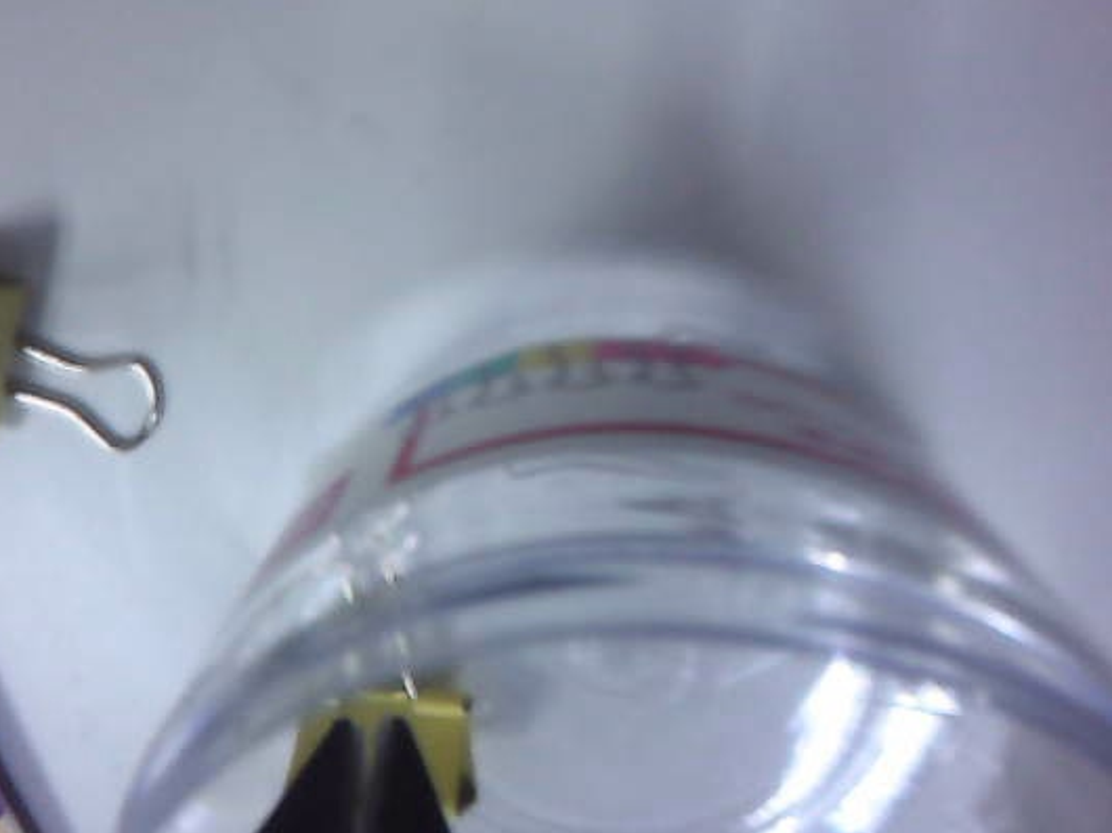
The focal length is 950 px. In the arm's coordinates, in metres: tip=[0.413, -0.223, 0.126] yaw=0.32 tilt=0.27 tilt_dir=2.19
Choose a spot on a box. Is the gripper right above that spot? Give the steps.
Box: pixel (661, 575)
Where the gripper would land: (406, 641)
Gap right in the image ≈ 0.030 m
Gap up in the image ≈ 0.008 m
Image right, in the arm's axes = (cos(yaw), sin(yaw)) = (cos(0.32), sin(0.32)) = (0.949, 0.315)
Image up, in the arm's axes = (-sin(yaw), cos(yaw)) = (-0.315, 0.949)
Move = gap right × image right + gap up × image up = 0.030 × (0.949, 0.315) + 0.008 × (-0.315, 0.949) = (0.026, 0.017) m
Target = tip + move = (0.413, -0.223) + (0.026, 0.017) = (0.439, -0.206) m
Distance to move = √(0.026² + 0.017²) = 0.031 m
Lined up (within 0.02 m)? 0.031 ≥ 0.02, so no
